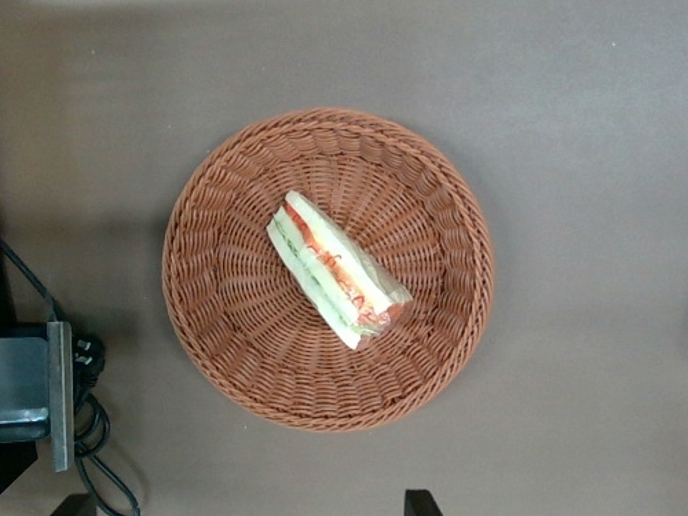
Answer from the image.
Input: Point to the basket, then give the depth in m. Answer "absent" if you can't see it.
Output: (229, 347), 0.52 meters
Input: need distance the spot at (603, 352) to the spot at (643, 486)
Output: 0.16 meters.
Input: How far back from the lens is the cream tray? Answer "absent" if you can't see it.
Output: absent
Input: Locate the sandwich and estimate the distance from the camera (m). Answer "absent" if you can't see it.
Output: (337, 271), 0.42 meters
